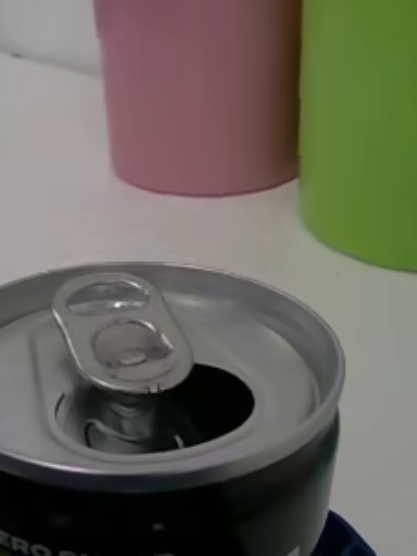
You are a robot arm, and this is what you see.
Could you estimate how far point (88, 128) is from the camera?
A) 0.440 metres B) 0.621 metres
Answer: B) 0.621 metres
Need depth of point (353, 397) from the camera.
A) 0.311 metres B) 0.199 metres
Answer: A) 0.311 metres
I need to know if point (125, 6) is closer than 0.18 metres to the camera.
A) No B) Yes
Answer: A) No
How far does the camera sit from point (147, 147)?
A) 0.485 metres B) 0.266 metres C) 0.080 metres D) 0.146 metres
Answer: A) 0.485 metres
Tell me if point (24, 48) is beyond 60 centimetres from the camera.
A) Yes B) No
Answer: A) Yes
